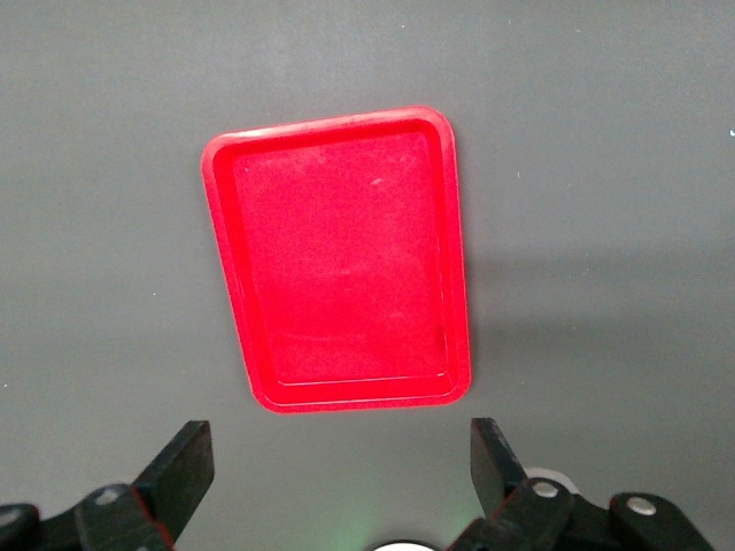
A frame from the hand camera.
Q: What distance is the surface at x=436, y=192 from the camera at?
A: 18.7 inches
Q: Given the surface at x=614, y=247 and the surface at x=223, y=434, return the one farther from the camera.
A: The surface at x=223, y=434
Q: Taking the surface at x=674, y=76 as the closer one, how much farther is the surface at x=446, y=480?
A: 6.3 inches
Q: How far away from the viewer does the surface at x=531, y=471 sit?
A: 22.2 inches
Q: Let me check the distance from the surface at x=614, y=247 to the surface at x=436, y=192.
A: 7.9 inches
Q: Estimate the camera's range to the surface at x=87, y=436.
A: 24.4 inches
